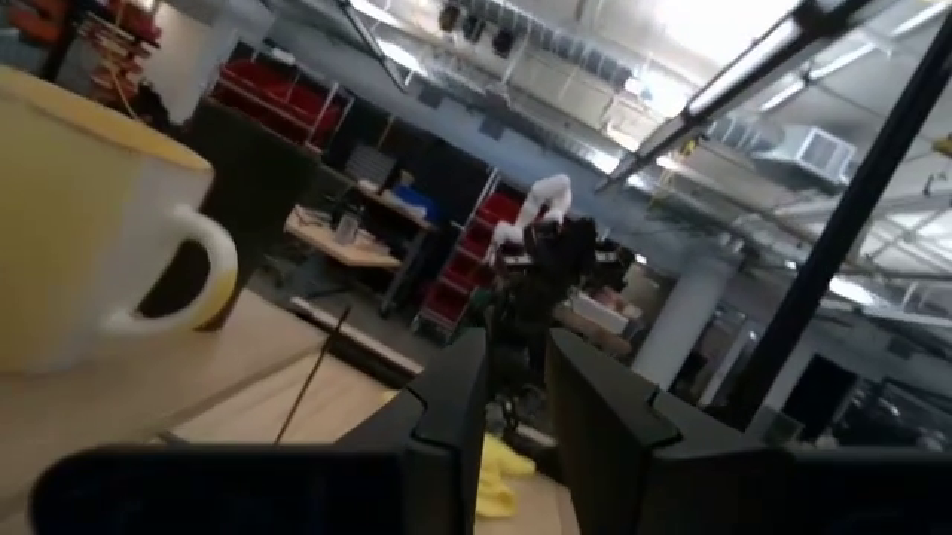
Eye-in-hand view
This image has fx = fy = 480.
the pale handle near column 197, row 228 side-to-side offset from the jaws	left by 0.130 m
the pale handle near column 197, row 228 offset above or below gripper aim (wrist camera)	up by 0.004 m
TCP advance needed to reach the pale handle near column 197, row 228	0.099 m
